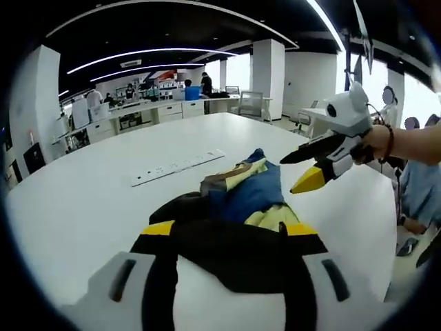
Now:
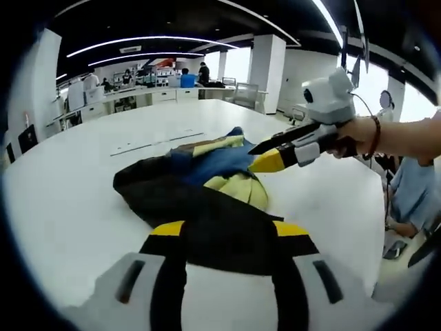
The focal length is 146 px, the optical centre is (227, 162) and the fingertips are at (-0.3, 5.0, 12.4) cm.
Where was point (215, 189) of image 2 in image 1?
[255, 225]
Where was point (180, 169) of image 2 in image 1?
[218, 207]
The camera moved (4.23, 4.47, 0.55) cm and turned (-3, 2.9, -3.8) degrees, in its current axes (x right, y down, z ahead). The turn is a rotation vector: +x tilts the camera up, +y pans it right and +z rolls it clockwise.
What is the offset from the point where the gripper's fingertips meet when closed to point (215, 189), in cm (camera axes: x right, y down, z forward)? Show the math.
Match in image 1: (255, 225)
Lens distortion: too large to triangulate
Estimated depth ≈ 19.3 cm
Right of the camera = (x − centre x) × depth ÷ focal length = (215 − 227) × 19.3 ÷ 146 = -1.6 cm
Down from the camera = (y − centre y) × depth ÷ focal length = (189 − 162) × 19.3 ÷ 146 = 3.6 cm
Offset = (right, down, depth) − fingertips = (-1.6, 3.6, 19.3) − (-0.3, 5.0, 12.4) = (-1.3, -1.4, 6.9) cm
Between the fingers? no
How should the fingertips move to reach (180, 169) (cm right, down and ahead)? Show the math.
Match in image 1: (218, 207)
Lens distortion: small
Without the rotation = (218, 207) rotated by (3, -2.9, 3.8) degrees = (208, 198)
Shift in y = 198 − 169 = 29 px
Pixels from centre = 198 − 162 = 36 px
Depth = (focal length × move down − pixels from centre × move ahead) ÷ shift = (146 × 4.47 − 36 × 0.55) ÷ 29 = (652.62 − 19.8) ÷ 29 = 632.82 ÷ 29 = 21.8 cm
Right of the camera ≈ -7.2 cm
Down from the camera ≈ 1.0 cm
Offset = (right, down, depth) − fingertips = (-7.2, 1.0, 21.8) − (-0.3, 5.0, 12.4) = (-6.9, -4.0, 9.4) cm
Between the fingers? no
